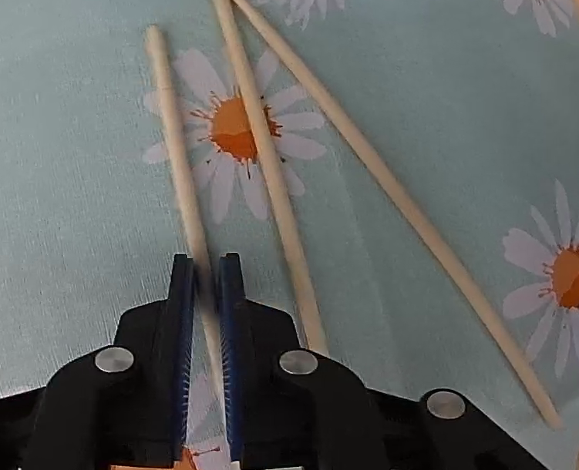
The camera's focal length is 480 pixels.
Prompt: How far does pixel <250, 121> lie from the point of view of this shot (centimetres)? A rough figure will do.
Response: Approx. 14 cm.

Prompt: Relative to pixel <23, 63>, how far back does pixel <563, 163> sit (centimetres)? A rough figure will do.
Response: Approx. 4 cm.

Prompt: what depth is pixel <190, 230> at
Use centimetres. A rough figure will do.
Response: Approx. 13 cm.

